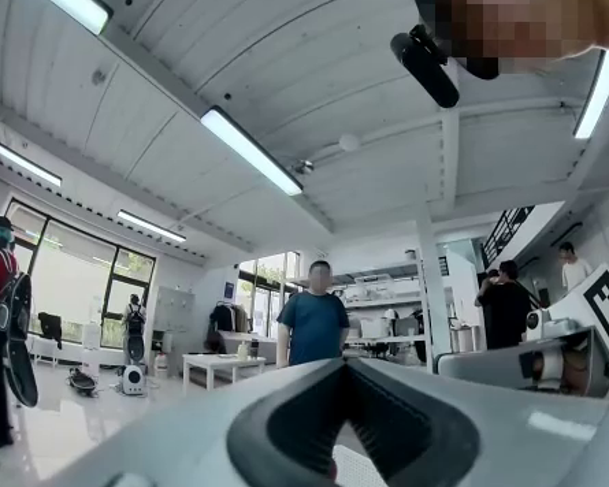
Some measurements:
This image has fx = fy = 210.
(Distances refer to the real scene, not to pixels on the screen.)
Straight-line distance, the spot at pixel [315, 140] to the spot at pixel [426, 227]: 1.9 metres.
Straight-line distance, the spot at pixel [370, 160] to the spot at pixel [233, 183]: 1.8 metres.
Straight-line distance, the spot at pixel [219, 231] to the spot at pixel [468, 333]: 5.2 metres.
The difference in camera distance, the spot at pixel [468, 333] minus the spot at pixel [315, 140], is 1.0 metres.
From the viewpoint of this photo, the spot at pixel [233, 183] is 2.7 metres away.
